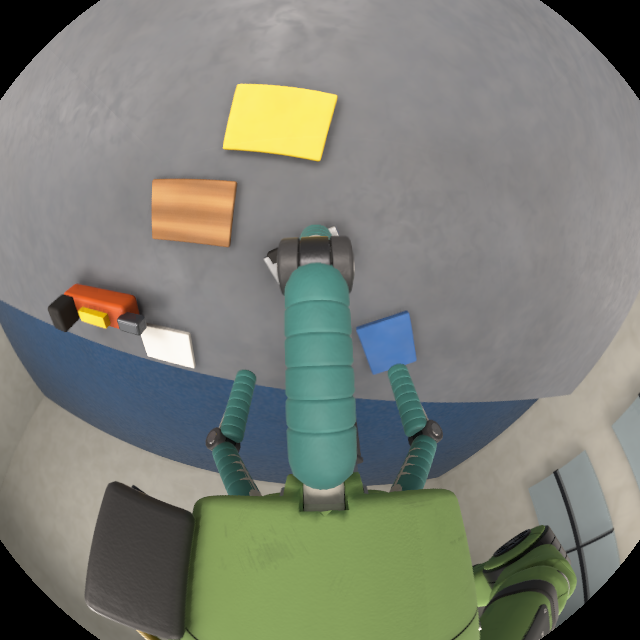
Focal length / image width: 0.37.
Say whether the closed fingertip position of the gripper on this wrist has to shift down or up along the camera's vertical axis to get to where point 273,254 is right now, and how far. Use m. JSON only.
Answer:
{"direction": "up", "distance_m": 0.093}

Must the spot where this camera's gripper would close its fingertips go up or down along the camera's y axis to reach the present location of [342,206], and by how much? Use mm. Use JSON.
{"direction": "up", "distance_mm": 153}

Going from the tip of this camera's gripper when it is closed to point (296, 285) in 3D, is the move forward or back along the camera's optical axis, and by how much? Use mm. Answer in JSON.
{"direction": "back", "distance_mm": 88}

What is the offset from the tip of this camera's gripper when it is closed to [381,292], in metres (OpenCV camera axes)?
(0.092, -0.052, 0.209)

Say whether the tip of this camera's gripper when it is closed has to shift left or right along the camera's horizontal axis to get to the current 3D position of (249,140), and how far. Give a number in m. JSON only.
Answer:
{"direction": "left", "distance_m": 0.081}

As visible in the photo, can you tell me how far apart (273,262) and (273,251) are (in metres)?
0.015

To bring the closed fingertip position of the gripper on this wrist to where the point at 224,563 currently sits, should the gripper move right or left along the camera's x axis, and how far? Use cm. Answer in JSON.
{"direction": "left", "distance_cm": 1.8}

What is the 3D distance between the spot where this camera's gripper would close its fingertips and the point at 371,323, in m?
0.249

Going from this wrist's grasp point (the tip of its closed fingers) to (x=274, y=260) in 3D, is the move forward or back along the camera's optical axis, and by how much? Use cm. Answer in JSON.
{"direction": "forward", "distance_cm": 15.4}

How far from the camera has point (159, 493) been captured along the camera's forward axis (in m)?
2.647

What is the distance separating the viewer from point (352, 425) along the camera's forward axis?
41mm

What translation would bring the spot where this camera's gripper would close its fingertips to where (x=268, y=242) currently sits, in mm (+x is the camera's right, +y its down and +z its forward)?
(-68, -114, 161)

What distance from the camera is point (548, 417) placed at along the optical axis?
2.094 metres

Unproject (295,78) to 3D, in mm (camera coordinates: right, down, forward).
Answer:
(-29, -281, 167)

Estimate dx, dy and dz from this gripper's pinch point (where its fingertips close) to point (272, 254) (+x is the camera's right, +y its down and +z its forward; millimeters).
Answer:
(-60, -93, 149)

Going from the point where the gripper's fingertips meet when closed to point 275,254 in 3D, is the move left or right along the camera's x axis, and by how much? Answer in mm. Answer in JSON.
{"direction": "left", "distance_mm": 56}

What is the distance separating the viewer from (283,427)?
2.202 m

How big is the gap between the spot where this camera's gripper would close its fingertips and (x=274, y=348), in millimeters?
284
